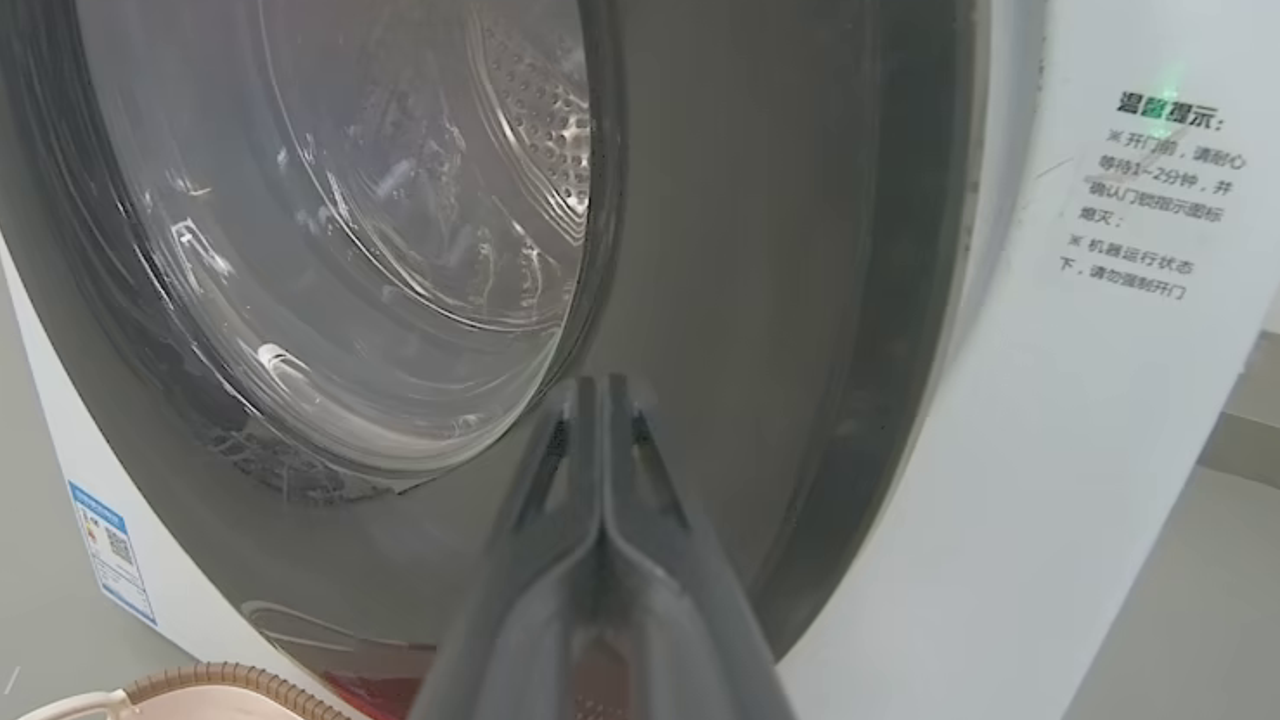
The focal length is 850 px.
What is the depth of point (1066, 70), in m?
0.196
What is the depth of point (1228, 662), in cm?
68.5
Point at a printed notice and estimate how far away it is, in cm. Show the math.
Pixel: (1156, 192)
Endpoints: (1129, 294), (1178, 100)
Size in pixels = sqrt((1178 - 1129)^2 + (294 - 100)^2) = 200 px
True size ≈ 4.6 cm
Distance = focal length * true size / size in pixels = 850 * 4.6 / 200 = 19.5 cm
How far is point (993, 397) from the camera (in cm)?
23.2
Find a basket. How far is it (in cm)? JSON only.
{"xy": [186, 717], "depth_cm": 45.8}
